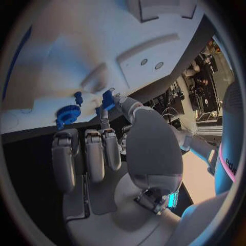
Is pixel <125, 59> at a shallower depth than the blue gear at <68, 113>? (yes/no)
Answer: Yes.
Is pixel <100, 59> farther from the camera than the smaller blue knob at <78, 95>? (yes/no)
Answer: No.
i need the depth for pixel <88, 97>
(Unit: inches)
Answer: That's 5.5 in.
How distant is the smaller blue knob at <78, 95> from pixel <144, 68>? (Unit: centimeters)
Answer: Close to 13.3 cm.
